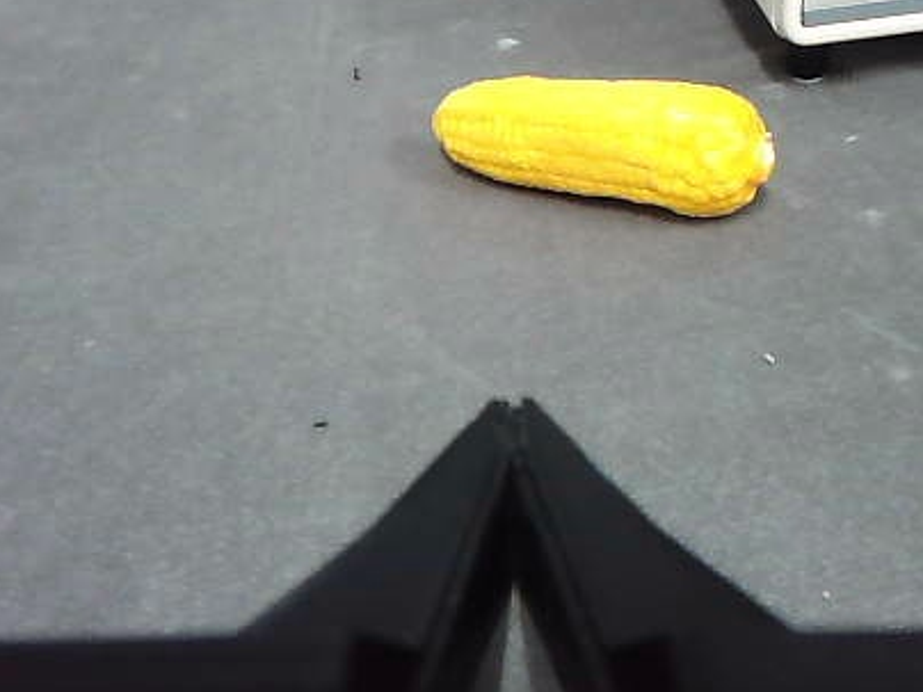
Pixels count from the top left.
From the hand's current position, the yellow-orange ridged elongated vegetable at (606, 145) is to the right.
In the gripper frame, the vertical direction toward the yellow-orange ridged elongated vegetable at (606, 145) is down.
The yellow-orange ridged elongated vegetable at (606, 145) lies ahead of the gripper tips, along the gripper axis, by 9.8 inches.
